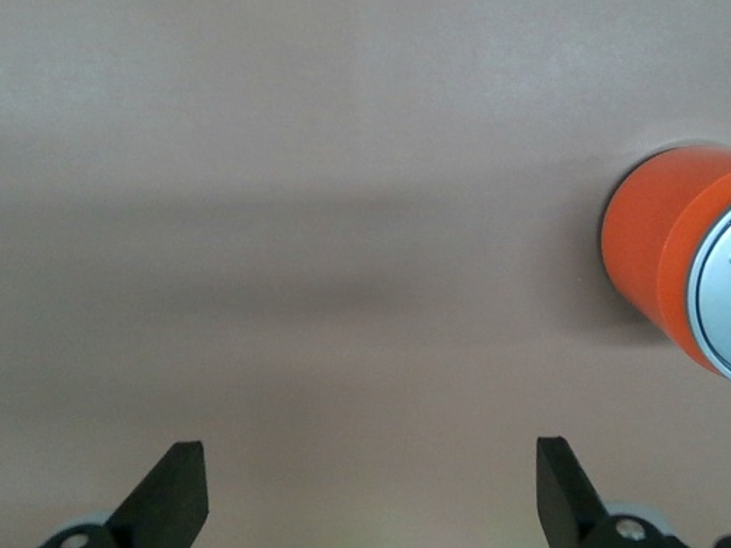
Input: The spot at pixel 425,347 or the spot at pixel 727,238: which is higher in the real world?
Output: The spot at pixel 727,238.
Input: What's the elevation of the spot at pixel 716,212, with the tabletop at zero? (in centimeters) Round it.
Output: 18 cm.
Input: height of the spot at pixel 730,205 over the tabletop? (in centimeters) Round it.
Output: 19 cm.
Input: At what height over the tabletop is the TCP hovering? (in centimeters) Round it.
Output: 45 cm.
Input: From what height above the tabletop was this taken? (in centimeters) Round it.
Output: 60 cm.
